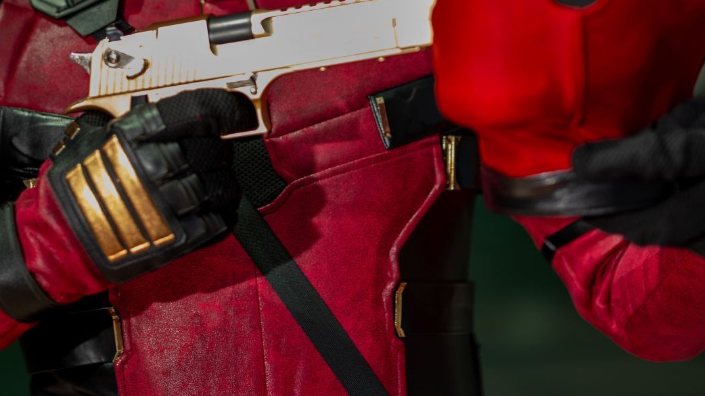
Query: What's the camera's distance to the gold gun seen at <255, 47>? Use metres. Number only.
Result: 1.31
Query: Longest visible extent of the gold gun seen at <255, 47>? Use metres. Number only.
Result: 0.27
